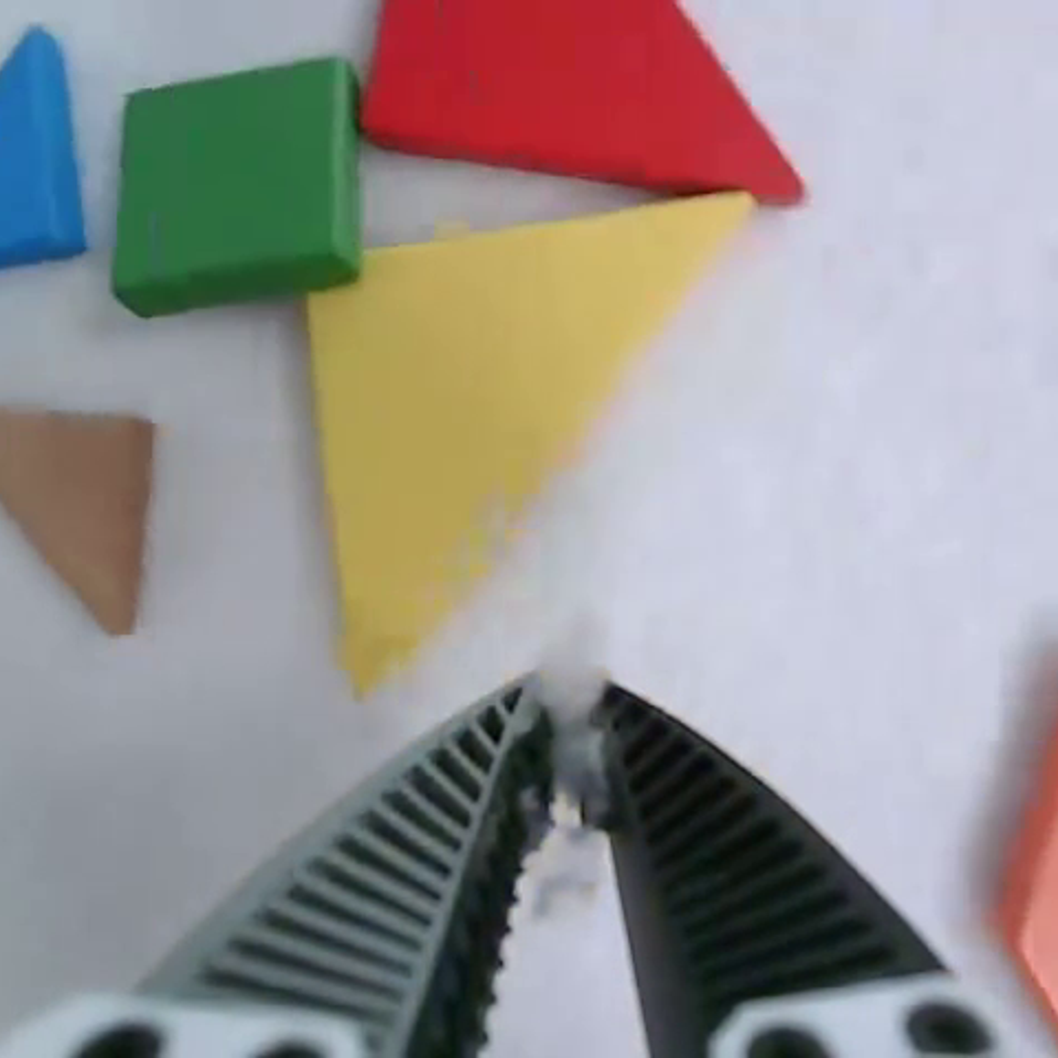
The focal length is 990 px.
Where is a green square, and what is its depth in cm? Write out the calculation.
Location: (239, 179)
Edges: (117, 205), (357, 168)
Span in pixels = sqrt((357 - 117)^2 + (205 - 168)^2) = 243 px
True span ≈ 3.5 cm
Distance from the camera = focal length * true span / span in pixels = 990 * 3.5 / 243 = 14.3 cm
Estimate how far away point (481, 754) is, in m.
0.112
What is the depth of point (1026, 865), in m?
0.148
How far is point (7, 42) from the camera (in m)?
0.161
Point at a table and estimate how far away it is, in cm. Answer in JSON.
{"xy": [964, 329], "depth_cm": 14.8}
